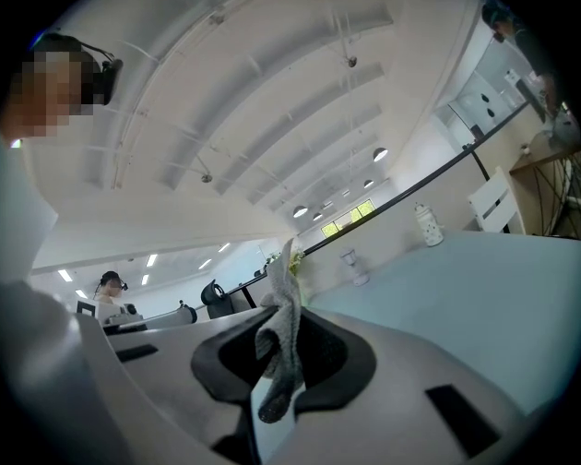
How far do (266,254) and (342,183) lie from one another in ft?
14.90

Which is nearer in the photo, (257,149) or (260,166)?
(257,149)

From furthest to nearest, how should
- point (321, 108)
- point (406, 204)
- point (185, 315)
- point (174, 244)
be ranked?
point (321, 108)
point (174, 244)
point (406, 204)
point (185, 315)

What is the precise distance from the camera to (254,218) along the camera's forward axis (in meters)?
4.70

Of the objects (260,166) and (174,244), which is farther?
(260,166)

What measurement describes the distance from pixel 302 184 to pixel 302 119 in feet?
8.94

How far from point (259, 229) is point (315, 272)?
4.12 m

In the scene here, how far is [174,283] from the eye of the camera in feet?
14.68

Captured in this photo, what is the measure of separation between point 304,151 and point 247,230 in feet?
9.87

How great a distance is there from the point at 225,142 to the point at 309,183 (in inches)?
137.61

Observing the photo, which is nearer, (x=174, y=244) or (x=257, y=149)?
(x=174, y=244)

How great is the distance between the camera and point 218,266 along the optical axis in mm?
6069

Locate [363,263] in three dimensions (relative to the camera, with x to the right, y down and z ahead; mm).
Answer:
(383, 159, 670)

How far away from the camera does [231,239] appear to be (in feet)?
11.72

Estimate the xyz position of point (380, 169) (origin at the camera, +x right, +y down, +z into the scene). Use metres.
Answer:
(3.832, -2.709, 5.101)

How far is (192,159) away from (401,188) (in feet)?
21.81

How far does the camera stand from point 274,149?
3339 millimetres

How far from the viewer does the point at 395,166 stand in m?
4.69

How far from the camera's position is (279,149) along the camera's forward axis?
11.189 feet

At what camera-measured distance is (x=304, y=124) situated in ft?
9.75

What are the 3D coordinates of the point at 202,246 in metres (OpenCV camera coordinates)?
(-2.009, 0.319, 2.852)

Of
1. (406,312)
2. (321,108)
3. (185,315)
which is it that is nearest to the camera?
(185,315)

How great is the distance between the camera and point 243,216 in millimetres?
4239
